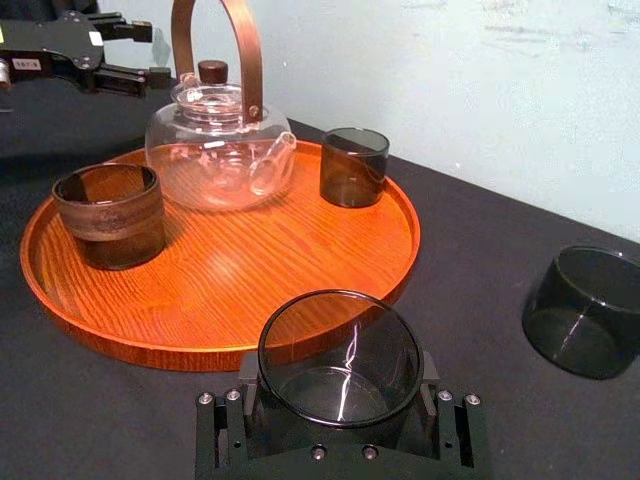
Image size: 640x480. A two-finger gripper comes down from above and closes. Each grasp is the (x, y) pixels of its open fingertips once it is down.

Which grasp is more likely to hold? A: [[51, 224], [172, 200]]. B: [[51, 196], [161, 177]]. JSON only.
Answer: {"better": "A", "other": "misses"}

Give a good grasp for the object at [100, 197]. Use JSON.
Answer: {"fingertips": [[49, 230], [176, 203]]}

